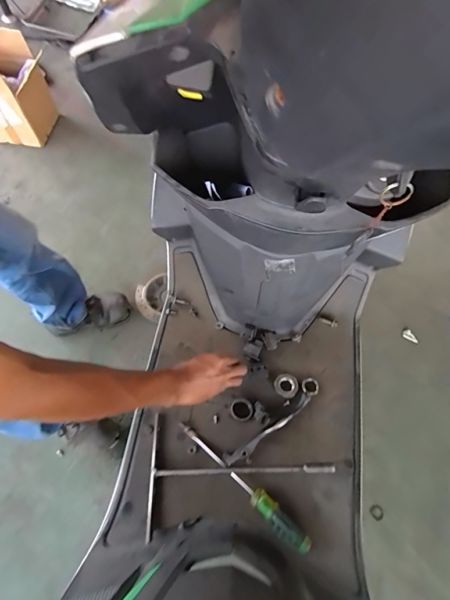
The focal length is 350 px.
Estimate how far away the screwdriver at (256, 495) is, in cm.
57.2
